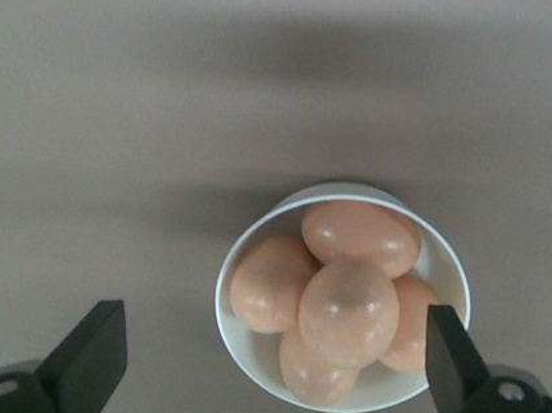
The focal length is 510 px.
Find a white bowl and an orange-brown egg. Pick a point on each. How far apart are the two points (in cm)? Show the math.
White bowl: at (383, 387), depth ~ 26.1 cm
Orange-brown egg: at (272, 275), depth ~ 23.8 cm
Difference across the image ~ 8.4 cm
Depth difference = 26.1 - 23.8 = 2.3 cm
Straight-line distance = sqrt(difference across the image**2 + depth difference**2) = sqrt(8.4**2 + 2.3**2) = 8.7 cm
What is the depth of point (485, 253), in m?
0.276
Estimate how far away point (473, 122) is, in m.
0.257
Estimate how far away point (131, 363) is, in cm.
31.0
